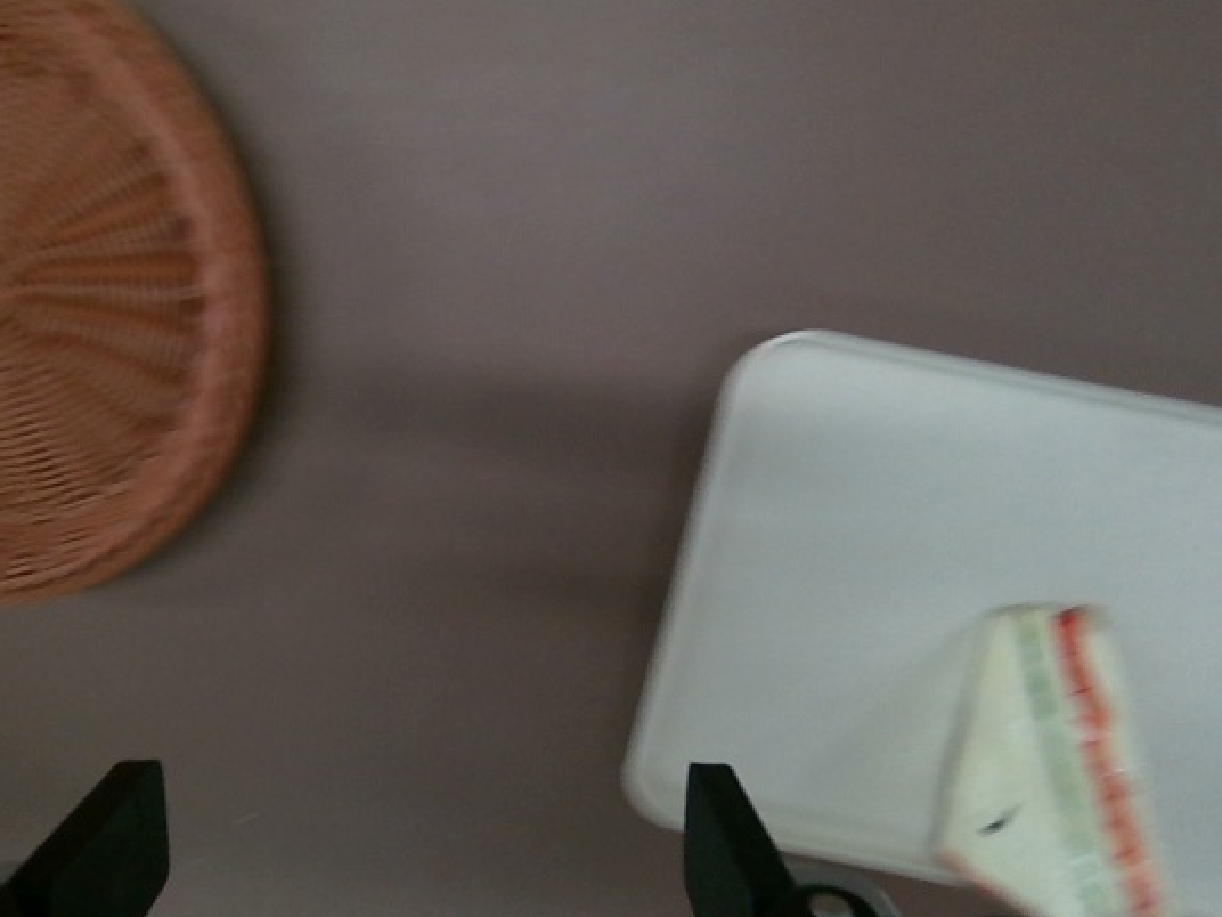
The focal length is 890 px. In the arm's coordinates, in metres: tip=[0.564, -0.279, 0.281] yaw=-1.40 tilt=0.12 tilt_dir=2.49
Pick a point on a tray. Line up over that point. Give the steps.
Tray: pixel (901, 525)
Where the gripper would land: (522, 456)
Error right in the picture ~ 0.182 m
Error up in the picture ~ -0.032 m
Picture right, in the arm's axes = (cos(yaw), sin(yaw)) = (cos(-1.40), sin(-1.40)) = (0.170, -0.985)
Picture up, in the arm's axes = (-sin(yaw), cos(yaw)) = (0.985, 0.170)
Move = error right * picture right + error up * picture up = 0.182 * (0.170, -0.985) + (-0.032) * (0.985, 0.170) = (-0.001, -0.185) m
Goal = tip + move = (0.564, -0.279) + (-0.001, -0.185) = (0.563, -0.464) m
Distance to move = sqrt((-0.001)**2 + (-0.185)**2) = 0.185 m
Already lined up (within 0.02 m)? 0.185 >= 0.02, so no
